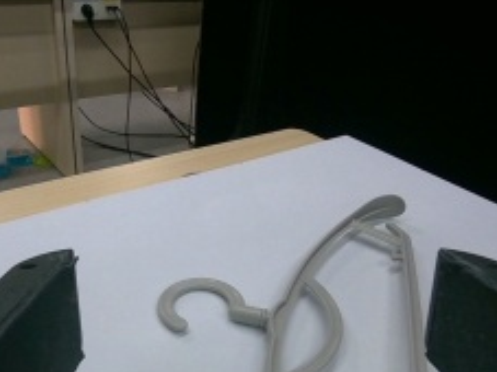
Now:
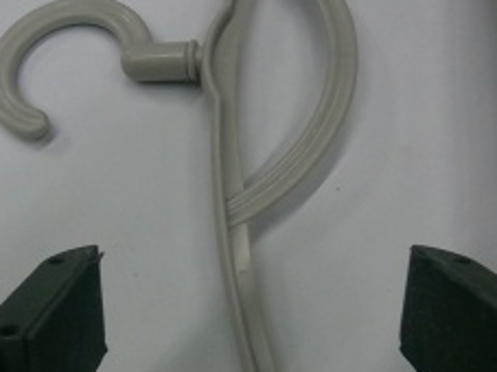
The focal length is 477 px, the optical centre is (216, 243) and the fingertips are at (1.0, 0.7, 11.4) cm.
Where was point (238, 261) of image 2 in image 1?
out of view
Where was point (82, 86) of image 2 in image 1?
[205, 316]
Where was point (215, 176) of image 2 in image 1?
[267, 367]
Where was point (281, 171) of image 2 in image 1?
out of view
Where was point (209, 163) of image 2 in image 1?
[263, 363]
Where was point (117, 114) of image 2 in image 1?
[220, 334]
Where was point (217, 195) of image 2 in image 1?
out of view
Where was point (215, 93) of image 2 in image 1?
[273, 333]
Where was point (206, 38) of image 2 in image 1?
[272, 309]
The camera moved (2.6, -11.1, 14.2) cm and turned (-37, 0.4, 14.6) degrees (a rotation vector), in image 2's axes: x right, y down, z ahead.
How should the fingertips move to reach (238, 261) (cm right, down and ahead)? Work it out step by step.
Match in image 1: out of view, so can't triangulate
Depth by eye ~ 15.4 cm
Right of the camera = (x - centre x) * depth / focal length = (238 - 216) * 15.4 / 477 = 0.7 cm
Down from the camera = (y - centre y) * depth / focal length = (261 - 243) * 15.4 / 477 = 0.6 cm
From the fingertips = (right, down, depth) - fingertips = (0.7, 0.6, 15.4) - (1.0, 0.7, 11.4) = (-0.3, -0.1, 4.0) cm
Is that point where the fingertips would close? no
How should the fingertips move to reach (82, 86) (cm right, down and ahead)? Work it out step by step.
Match in image 1: (205, 316)
Lens distortion: small
Without the rotation = (205, 316) rotated by (37, -0.4, -14.6) degrees = (177, -9)
Shift in x = 177 - 82 = 95 px
Pixels from centre = 177 - 216 = -39 px
Depth = (focal length * move right - pixels from centre * move ahead) / shift = (477 * 2.6 - (-39) * 14.2) / 95 = (1240.2 - (-553.8)) / 95 = 1794 / 95 = 18.9 cm
Right of the camera = (x - centre x) * depth / focal length = (82 - 216) * 18.9 / 477 = -5.3 cm
Down from the camera = (y - centre y) * depth / focal length = (86 - 243) * 18.9 / 477 = -6.2 cm
From the fingertips = (right, down, depth) - fingertips = (-5.3, -6.2, 18.9) - (1.0, 0.7, 11.4) = (-6.3, -6.9, 7.5) cm
Is that point where the fingertips would close? no
